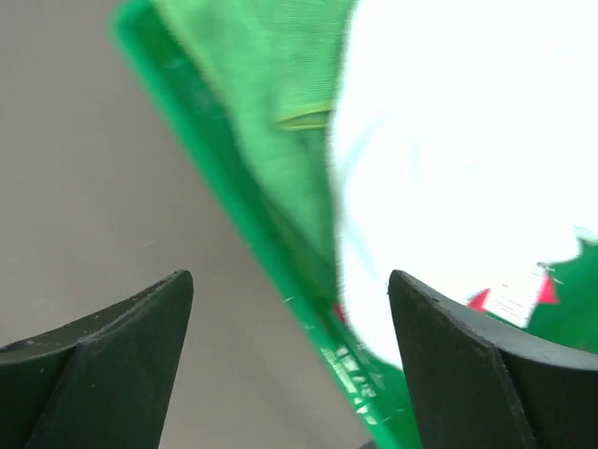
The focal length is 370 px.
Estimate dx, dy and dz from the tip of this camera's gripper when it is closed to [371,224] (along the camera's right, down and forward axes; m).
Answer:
(0.043, -0.022, 0.052)

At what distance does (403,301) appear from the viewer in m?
0.129

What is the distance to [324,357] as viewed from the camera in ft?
0.764

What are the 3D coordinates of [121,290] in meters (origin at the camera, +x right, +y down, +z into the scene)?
(-0.151, 0.053, 0.310)

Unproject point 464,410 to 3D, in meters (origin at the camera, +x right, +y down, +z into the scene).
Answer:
(0.038, 0.042, 0.083)

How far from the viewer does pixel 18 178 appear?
0.317m

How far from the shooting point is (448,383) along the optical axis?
91 mm

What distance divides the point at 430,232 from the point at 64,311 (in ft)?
1.003

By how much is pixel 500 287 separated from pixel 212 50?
0.249 metres

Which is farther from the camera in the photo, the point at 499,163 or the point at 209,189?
the point at 209,189

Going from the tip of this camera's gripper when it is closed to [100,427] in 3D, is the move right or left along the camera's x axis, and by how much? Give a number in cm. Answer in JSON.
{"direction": "left", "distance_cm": 3.9}

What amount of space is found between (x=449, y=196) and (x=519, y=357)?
0.143 meters

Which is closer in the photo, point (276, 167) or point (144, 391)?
point (144, 391)

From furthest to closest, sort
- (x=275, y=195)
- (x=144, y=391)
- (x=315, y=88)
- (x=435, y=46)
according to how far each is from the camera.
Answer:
(x=275, y=195) > (x=315, y=88) > (x=435, y=46) > (x=144, y=391)

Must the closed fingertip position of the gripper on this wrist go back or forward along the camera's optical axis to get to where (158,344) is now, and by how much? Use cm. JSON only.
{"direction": "back", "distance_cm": 3.9}

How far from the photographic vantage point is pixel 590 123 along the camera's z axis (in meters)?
0.223

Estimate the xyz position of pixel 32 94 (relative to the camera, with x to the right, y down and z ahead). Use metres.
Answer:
(-0.234, -0.116, 0.317)

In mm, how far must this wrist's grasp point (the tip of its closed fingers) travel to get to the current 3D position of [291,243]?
117

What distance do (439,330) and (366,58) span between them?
0.541ft

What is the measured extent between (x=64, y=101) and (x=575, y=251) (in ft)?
1.379

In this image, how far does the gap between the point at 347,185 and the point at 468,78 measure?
8.7 centimetres

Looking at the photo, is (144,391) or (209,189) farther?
(209,189)

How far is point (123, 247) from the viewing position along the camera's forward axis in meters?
0.310

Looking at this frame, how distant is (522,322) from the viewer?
236 mm

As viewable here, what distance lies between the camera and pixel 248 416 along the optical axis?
30.2cm

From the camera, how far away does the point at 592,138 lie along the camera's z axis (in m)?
0.226

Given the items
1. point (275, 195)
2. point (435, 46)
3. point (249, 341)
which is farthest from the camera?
point (249, 341)
